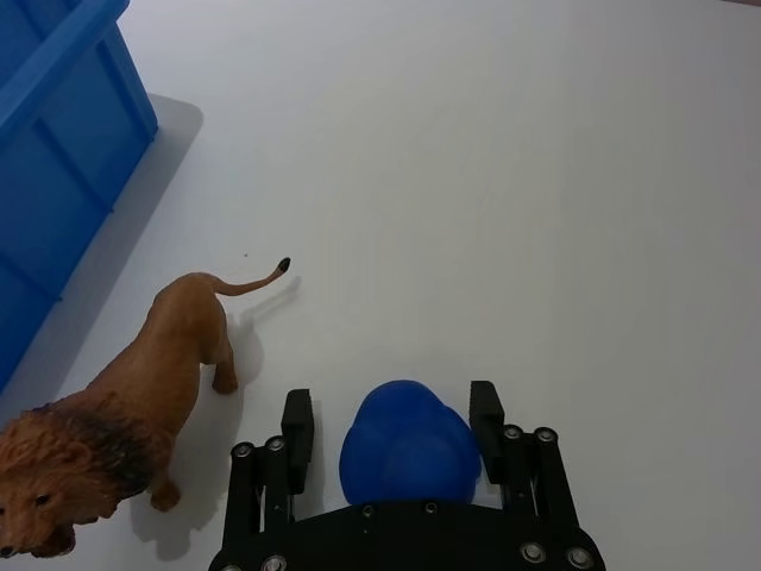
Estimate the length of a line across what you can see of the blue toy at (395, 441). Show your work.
Physical span: about 4.4 cm
Endpoints: (343, 442), (474, 441)
Apparent span = sqrt((474 - 343)^2 + (442 - 441)^2) = 131 px
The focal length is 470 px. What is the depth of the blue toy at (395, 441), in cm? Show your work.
Depth = focal length * physical span / apparent span = 470 * 4.4 / 131 = 15.8 cm
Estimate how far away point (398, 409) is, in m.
0.16
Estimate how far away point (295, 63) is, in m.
0.28
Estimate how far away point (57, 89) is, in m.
0.17
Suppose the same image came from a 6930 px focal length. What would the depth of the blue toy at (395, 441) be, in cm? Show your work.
Depth = focal length * physical span / apparent span = 6930 * 4.4 / 131 = 232.8 cm
